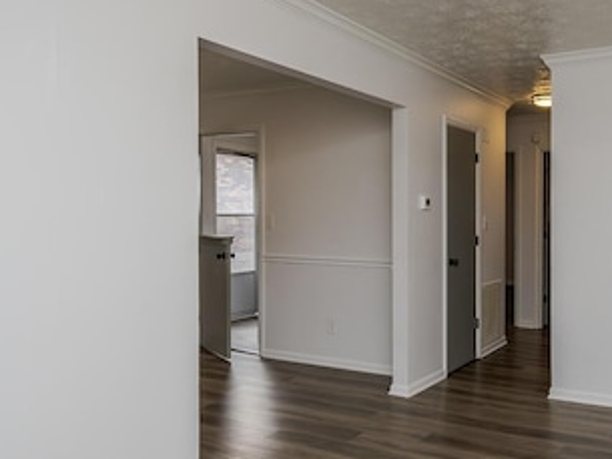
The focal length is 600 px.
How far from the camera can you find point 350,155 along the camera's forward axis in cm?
512

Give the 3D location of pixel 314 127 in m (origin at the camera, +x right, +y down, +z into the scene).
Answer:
(0.10, -0.90, 5.35)

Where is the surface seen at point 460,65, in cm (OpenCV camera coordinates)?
(119, -127, 445)

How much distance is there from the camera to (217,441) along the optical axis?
371cm

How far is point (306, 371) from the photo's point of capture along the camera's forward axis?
17.0 ft

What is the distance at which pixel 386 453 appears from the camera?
3.33 metres

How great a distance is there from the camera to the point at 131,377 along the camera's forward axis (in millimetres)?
2581

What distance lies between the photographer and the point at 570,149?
158 inches

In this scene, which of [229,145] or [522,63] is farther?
[229,145]

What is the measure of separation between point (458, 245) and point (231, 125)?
2.45 m

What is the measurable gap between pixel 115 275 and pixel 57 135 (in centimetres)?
55

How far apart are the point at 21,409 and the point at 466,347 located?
381 centimetres

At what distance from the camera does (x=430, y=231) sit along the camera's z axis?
4.63 m

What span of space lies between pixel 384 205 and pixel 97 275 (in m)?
2.85

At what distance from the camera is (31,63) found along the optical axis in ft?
7.46

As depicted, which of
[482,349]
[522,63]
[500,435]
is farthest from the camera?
[482,349]

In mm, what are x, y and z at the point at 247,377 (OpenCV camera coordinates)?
(-429, 1210, 5100)

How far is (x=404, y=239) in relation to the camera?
4.35m

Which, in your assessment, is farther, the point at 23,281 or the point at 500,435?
the point at 500,435

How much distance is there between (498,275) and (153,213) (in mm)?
4104

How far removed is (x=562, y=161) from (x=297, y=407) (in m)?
2.55

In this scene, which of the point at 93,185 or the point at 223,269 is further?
the point at 223,269

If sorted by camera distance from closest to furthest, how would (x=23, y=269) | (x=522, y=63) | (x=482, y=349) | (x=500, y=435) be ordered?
1. (x=23, y=269)
2. (x=500, y=435)
3. (x=522, y=63)
4. (x=482, y=349)
